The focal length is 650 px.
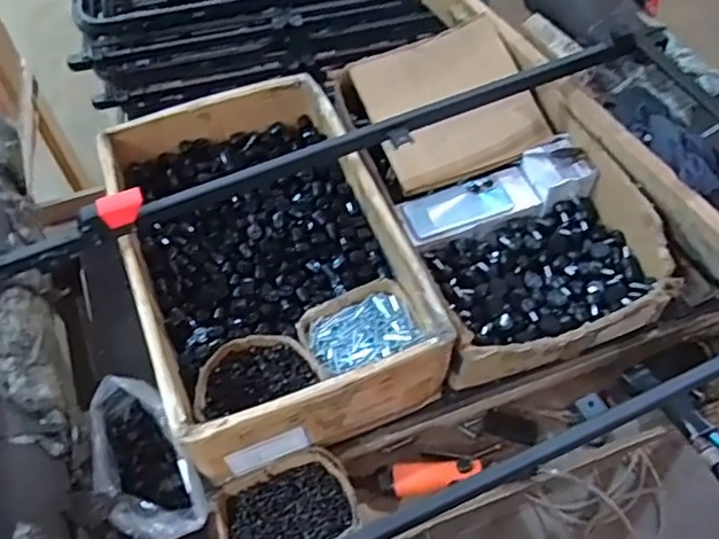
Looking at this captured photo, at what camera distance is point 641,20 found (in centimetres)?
106.2

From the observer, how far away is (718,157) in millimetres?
912

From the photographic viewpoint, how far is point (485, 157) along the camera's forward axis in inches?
41.03

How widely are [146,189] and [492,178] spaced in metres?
0.545

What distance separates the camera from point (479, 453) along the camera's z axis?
91.0 cm

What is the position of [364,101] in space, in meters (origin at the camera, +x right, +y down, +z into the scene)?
(0.008, -0.288, 1.114)

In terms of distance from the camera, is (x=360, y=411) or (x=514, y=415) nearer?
(x=360, y=411)

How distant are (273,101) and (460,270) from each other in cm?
43.7

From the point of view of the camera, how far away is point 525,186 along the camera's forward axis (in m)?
1.026

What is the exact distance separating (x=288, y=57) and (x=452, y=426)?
1186 mm

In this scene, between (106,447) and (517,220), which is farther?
(517,220)

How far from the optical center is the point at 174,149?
1.025m

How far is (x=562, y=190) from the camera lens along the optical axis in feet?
3.324

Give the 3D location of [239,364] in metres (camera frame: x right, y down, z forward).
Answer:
(-0.162, 0.127, 0.866)

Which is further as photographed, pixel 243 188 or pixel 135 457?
pixel 243 188

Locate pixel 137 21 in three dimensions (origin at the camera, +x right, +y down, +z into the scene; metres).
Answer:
(-0.542, -0.605, 1.563)

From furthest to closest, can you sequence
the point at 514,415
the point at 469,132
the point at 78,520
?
the point at 469,132 > the point at 514,415 > the point at 78,520

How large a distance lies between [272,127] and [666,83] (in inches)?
24.36

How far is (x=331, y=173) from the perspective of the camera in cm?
101.1

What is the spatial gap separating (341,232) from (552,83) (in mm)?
418

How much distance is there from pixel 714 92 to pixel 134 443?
96.6 centimetres

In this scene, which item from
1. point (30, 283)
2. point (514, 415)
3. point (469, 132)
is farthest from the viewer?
point (469, 132)

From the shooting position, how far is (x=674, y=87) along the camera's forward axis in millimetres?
976
